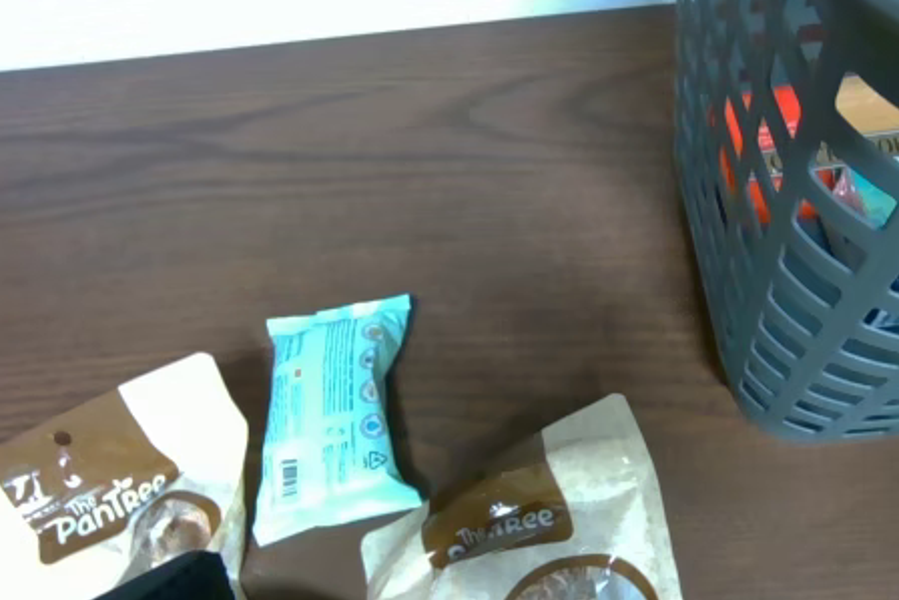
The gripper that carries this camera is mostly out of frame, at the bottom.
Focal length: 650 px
What distance is the teal packet @ column 330, row 476 from the robot's fingertips in cm? Reply in plain English.
Estimated at 25.1cm.
What's the sideways correction so the jaws line up with the tan PanTree pouch @ column 522, row 570 in cm? Reply in plain English.
0.6cm left, roughly.
Robot self-check: advance 6cm in gripper direction; still short of the tan PanTree pouch @ column 522, row 570?
Yes.
